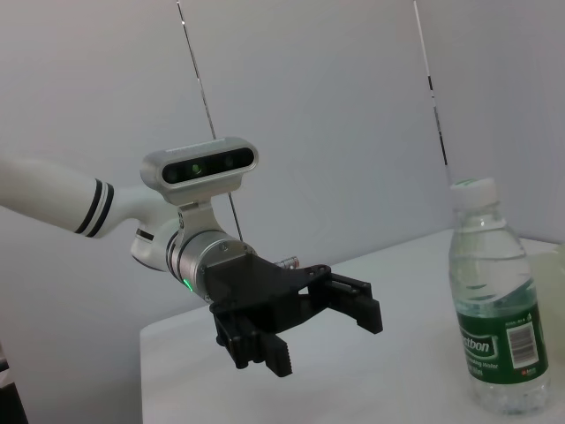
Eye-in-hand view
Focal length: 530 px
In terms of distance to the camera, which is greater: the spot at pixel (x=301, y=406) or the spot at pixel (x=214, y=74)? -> The spot at pixel (x=214, y=74).
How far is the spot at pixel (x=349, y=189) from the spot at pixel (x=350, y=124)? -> 11.3 cm.
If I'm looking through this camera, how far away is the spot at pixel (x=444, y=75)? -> 91.1 cm.
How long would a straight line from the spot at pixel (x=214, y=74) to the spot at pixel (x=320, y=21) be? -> 19.8 cm.
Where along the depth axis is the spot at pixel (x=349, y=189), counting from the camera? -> 94.0 cm.
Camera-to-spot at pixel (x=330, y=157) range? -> 92.4 cm.
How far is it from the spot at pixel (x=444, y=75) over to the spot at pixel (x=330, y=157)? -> 23.5 cm.
